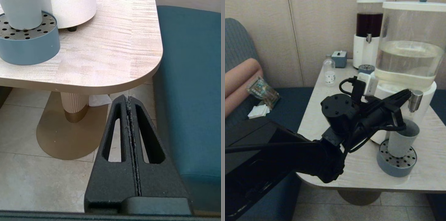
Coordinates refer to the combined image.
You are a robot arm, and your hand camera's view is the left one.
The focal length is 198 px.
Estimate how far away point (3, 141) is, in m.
1.01
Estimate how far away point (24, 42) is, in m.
0.33
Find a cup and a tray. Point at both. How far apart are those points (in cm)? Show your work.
Cup: pixel (20, 13), depth ≈ 32.8 cm
Tray: pixel (24, 46), depth ≈ 33.2 cm
Difference in the image plane ≈ 5.3 cm
Depth difference = 33.2 - 32.8 = 0.4 cm
Straight-line distance = √(difference in the image plane² + depth difference²) = √(5.3² + 0.4²) = 5.3 cm
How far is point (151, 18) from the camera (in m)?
0.52
